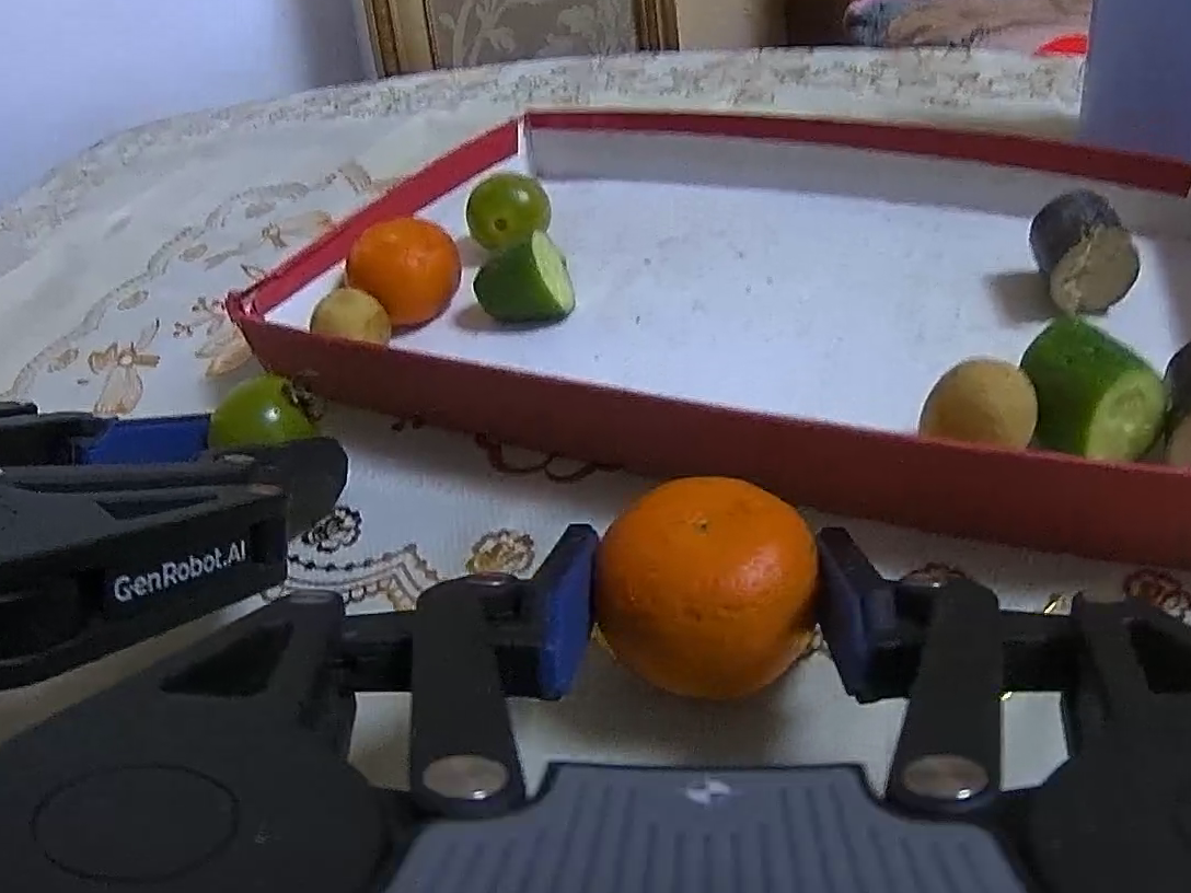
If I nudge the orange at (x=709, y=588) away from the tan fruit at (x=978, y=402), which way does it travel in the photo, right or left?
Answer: Left.
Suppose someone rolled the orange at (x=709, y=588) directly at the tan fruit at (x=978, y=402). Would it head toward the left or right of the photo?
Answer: Right.
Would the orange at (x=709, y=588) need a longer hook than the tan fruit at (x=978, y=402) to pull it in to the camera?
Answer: No.
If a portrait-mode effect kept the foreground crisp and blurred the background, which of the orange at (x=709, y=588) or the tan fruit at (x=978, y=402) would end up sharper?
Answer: The orange.
